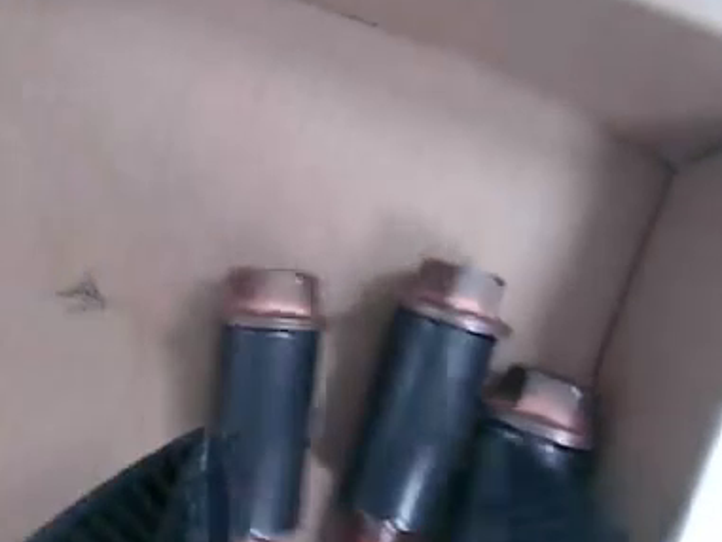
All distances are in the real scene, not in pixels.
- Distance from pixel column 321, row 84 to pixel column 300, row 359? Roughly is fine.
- Approximately 47 millimeters
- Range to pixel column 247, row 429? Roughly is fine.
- Approximately 132 millimeters
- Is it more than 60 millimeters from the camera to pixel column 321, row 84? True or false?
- True
